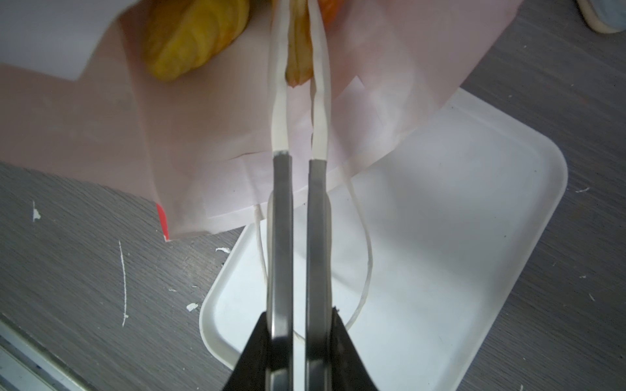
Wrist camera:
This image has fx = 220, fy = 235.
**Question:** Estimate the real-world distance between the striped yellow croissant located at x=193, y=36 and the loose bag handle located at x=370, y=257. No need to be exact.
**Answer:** About 8 inches

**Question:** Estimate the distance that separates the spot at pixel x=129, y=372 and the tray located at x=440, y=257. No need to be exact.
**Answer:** About 12 inches

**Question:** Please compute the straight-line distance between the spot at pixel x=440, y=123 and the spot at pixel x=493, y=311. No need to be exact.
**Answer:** About 6 inches

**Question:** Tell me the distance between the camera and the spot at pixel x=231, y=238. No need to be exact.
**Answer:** About 8 inches

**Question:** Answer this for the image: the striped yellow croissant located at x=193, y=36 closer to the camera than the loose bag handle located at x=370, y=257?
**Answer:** Yes

